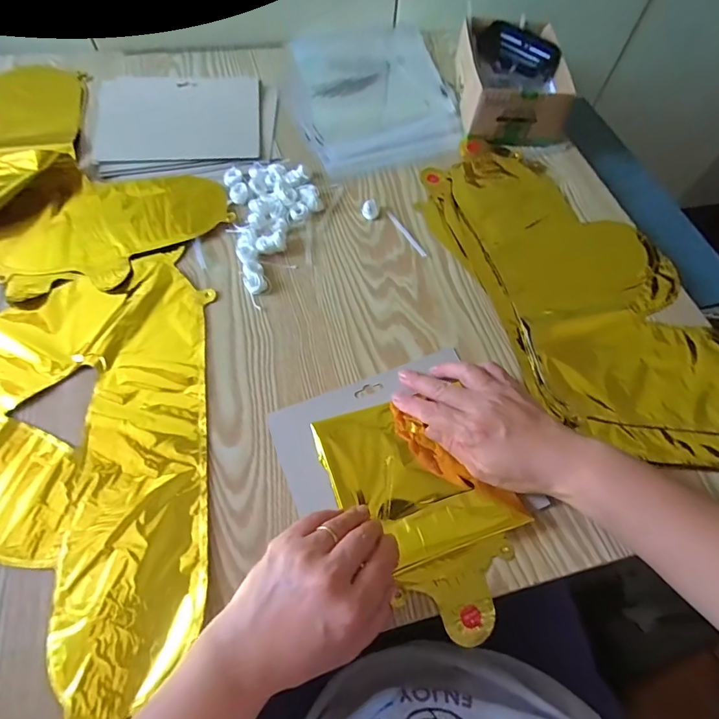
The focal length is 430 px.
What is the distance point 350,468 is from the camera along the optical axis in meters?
0.36

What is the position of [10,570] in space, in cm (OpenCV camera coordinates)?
(-25.9, 15.7, 31.7)

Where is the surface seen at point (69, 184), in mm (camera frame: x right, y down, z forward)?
(-363, -219, 534)

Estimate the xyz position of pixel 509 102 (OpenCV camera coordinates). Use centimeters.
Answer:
(18.7, -32.2, 53.4)

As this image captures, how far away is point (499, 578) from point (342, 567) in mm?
138

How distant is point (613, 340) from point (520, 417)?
180 millimetres

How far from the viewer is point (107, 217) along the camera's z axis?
489 mm

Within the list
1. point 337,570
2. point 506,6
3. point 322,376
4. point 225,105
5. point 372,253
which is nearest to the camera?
point 337,570

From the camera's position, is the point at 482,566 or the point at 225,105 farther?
the point at 225,105

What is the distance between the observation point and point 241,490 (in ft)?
1.16

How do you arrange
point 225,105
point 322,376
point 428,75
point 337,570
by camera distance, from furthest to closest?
point 428,75, point 225,105, point 322,376, point 337,570

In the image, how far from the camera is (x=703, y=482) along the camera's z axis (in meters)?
0.37

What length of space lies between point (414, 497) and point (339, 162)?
0.43 metres

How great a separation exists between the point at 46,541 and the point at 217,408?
0.16m

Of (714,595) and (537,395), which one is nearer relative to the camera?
(714,595)

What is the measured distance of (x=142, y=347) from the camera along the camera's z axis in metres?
0.41

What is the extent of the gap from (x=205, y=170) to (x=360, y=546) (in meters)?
0.48

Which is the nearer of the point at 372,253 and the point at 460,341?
the point at 460,341

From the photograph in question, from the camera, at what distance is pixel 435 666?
390 millimetres

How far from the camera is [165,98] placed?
1.951ft

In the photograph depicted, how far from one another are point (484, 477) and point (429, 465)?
2.32 inches

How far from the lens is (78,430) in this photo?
36.8 cm

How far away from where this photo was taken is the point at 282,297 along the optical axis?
1.474ft
